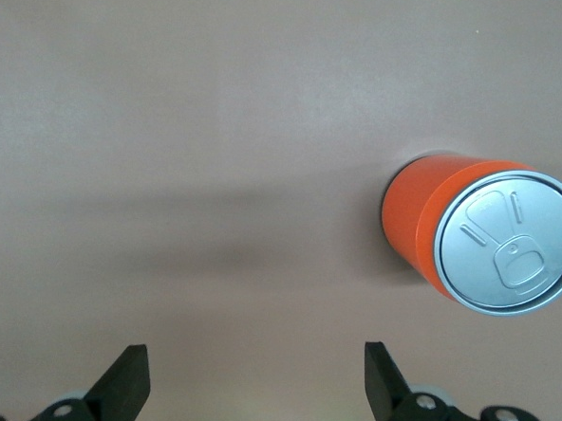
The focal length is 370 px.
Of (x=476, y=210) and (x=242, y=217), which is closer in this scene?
(x=476, y=210)

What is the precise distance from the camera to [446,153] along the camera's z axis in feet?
1.859

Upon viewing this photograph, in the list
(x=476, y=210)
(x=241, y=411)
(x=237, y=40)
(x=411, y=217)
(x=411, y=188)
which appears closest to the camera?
(x=476, y=210)

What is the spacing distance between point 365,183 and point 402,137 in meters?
0.090

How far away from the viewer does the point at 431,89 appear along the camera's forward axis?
1.804ft

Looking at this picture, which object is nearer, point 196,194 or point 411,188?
point 411,188

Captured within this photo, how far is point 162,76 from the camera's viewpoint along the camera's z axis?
0.557m

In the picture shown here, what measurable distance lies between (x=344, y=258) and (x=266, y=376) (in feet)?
0.844

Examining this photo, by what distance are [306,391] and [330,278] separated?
0.218 m

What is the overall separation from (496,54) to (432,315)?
0.420 metres

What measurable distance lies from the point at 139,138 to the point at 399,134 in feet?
1.324

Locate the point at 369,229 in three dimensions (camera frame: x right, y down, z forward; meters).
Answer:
(0.143, 0.032, 0.593)

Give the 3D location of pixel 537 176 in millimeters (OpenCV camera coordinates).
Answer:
(263, -35, 373)

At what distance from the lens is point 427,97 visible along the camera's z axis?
552 mm

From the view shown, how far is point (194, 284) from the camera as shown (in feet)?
2.029

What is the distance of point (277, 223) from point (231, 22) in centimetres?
31.0

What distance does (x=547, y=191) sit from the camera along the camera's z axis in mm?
377

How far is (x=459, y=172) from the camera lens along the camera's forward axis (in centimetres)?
41.1

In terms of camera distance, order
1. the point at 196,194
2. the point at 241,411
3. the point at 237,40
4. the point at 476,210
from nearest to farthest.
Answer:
the point at 476,210
the point at 237,40
the point at 196,194
the point at 241,411

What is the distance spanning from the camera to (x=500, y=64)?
54.1 centimetres

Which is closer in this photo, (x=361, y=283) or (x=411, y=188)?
(x=411, y=188)

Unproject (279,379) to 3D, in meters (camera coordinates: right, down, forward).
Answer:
(-0.003, 0.302, 0.648)

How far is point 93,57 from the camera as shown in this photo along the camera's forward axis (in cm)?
55.4
